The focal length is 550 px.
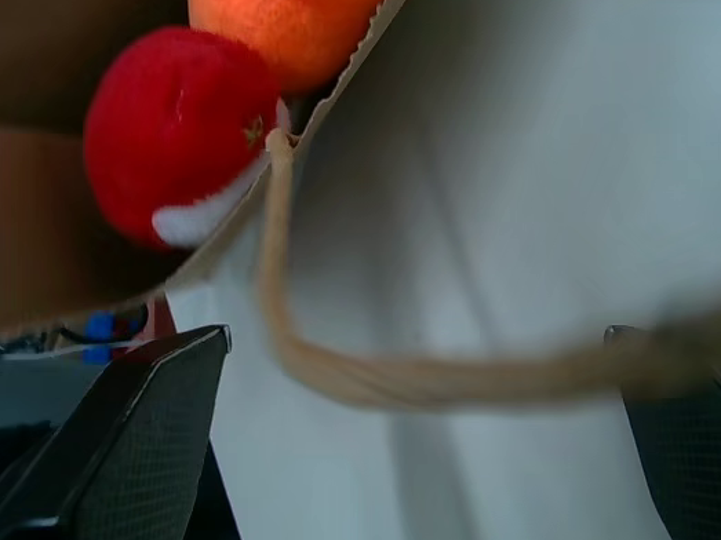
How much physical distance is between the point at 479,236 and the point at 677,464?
80mm

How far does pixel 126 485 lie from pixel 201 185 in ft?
0.359

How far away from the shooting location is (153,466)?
0.067m

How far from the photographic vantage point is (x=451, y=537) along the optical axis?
0.127 m

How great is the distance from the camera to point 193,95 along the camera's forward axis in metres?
0.149

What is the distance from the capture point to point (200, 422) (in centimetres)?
8.6

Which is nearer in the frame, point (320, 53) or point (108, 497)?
point (108, 497)

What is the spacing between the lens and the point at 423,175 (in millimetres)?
161

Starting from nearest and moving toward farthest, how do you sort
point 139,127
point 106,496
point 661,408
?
point 106,496
point 661,408
point 139,127

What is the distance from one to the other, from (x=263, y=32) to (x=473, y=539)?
5.63 inches

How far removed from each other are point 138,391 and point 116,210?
4.47 inches

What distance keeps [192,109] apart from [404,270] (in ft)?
0.241

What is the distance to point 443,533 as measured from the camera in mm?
129

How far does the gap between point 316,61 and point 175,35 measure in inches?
1.56

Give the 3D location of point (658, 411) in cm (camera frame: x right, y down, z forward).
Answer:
(4.6, 2.2, 8.1)

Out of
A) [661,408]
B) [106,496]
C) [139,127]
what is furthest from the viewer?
[139,127]

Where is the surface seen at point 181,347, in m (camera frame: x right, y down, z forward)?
(-0.027, 0.012, 0.081)

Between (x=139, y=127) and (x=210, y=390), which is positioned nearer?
(x=210, y=390)

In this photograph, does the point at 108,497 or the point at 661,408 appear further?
the point at 661,408

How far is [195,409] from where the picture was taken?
0.083 metres

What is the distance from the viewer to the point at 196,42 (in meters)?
0.152

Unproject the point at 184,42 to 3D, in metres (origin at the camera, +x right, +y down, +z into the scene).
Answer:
(-0.048, -0.063, 0.153)

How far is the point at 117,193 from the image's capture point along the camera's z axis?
163 mm
